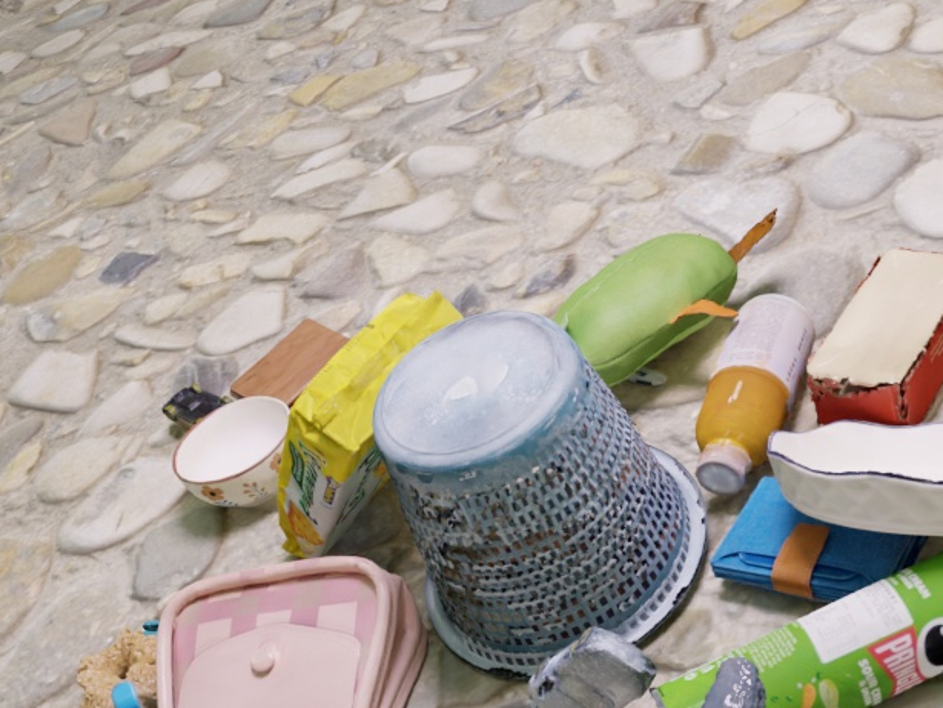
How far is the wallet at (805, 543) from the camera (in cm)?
98.7
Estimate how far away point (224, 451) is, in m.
1.231
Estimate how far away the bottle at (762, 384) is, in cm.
110.3
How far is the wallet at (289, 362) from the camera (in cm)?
139.7
